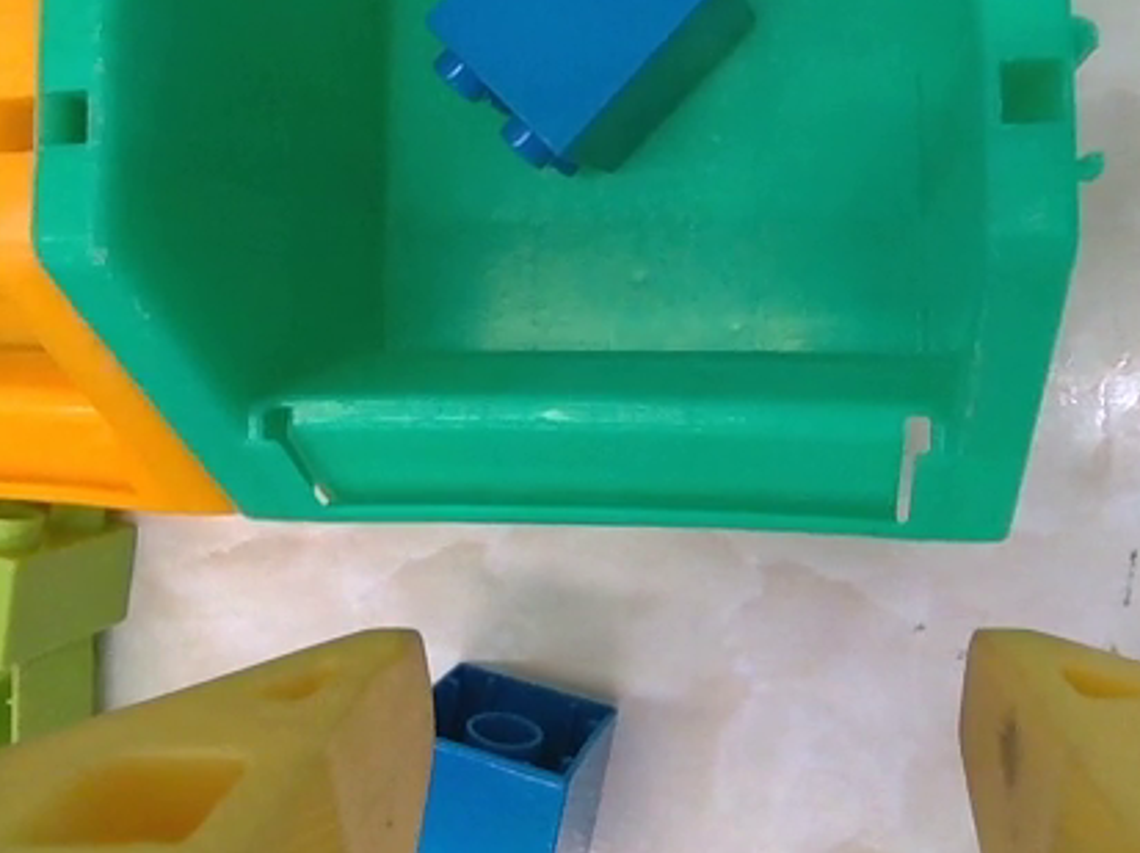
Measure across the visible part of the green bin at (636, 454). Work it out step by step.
Physical size ~ 12.0 cm
Edges: (42, 70), (1075, 70)
Apparent size = 1075 - 42 = 1033 px
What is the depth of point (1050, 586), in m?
0.185
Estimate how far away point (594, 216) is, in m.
0.198
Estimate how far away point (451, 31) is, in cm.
16.6
